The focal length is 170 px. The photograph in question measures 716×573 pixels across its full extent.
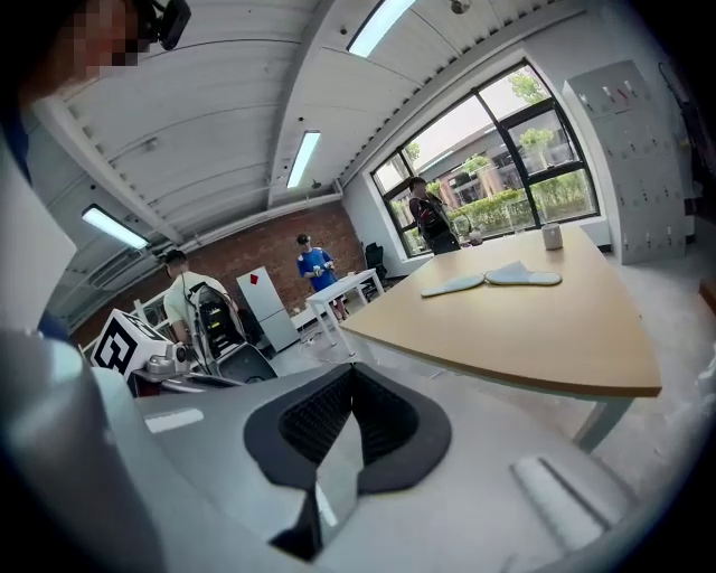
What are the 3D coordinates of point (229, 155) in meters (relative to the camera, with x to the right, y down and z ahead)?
(-1.539, -1.526, 1.486)

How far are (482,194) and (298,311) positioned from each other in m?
4.05

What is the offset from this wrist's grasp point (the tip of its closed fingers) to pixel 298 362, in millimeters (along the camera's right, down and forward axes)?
(-796, 1100, 2040)

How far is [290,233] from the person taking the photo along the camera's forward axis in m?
3.51

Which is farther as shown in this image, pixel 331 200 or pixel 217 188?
pixel 331 200

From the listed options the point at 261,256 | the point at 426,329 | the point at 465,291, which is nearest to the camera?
the point at 426,329

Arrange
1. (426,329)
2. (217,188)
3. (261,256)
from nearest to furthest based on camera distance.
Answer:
(426,329) < (217,188) < (261,256)

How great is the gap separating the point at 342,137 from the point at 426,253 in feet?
8.85

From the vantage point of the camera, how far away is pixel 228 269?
284.8cm

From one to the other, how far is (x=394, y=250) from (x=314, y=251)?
6.199 feet

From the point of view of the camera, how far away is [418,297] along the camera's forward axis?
0.71 metres

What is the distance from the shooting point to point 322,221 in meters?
3.92

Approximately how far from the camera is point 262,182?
2423mm

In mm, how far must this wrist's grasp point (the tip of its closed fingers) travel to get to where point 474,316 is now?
458

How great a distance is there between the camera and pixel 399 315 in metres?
0.63

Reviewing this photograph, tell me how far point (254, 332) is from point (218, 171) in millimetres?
2627

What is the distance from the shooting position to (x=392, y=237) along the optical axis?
3561mm

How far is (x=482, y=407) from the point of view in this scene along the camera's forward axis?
655 millimetres

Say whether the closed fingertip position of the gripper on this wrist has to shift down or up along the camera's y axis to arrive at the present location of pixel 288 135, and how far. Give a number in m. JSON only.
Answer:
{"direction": "up", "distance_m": 1.920}

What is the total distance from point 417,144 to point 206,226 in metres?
4.19

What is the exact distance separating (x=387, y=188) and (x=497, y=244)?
310.7 centimetres

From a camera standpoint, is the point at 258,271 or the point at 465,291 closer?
the point at 465,291

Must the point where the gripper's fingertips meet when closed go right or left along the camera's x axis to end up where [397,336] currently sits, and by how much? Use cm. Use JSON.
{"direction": "right", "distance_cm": 14.0}

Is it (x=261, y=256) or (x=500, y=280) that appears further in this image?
(x=261, y=256)

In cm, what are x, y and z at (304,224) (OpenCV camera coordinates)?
(-117.0, -127.2, 368.9)

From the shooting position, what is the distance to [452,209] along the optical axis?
2.61 meters

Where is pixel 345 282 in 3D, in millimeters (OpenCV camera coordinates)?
(-130, 36, 2049)
